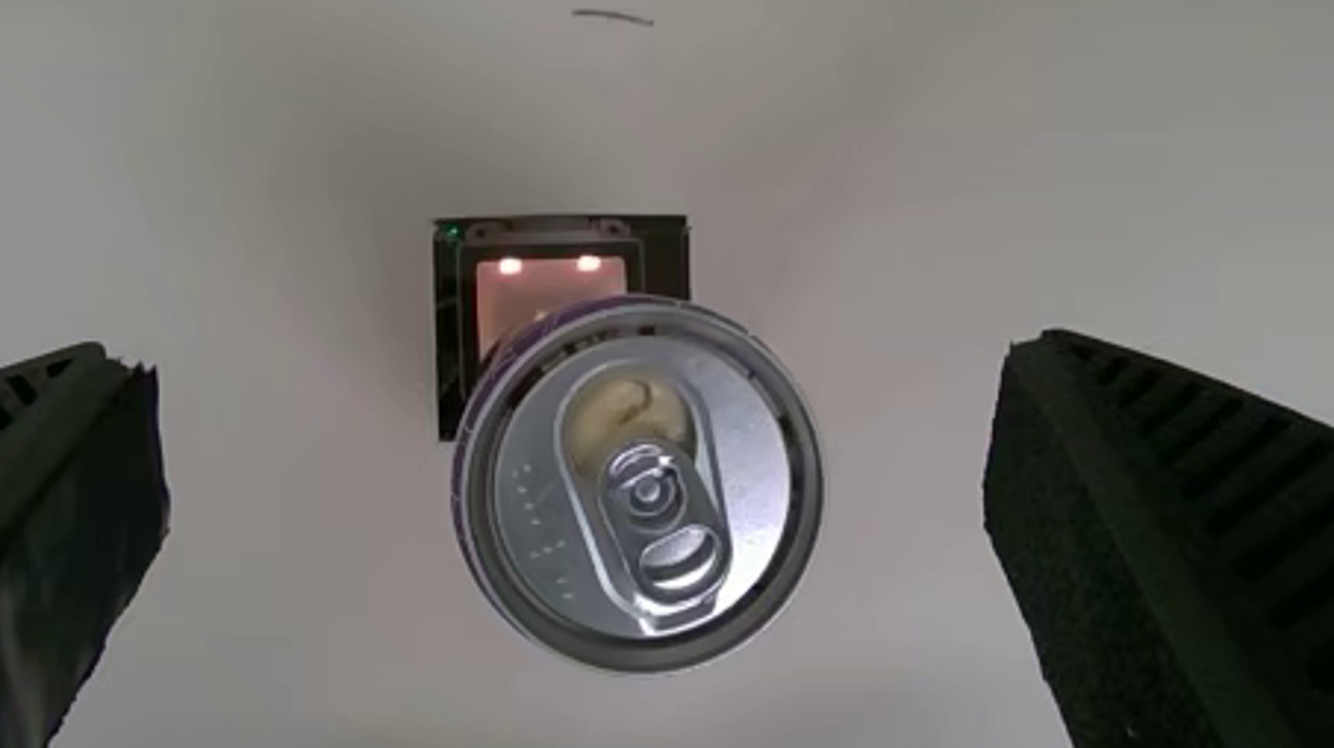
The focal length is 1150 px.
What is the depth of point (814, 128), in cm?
33.0
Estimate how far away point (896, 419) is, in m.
0.331
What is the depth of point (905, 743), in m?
0.329
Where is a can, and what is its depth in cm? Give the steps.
Pixel: (637, 472)
Edges: (639, 295), (639, 672)
Size in the image = 672 - 295 = 377 px
True size ~ 5.6 cm
Distance = focal length * true size / size in the image = 1150 * 5.6 / 377 = 17.1 cm
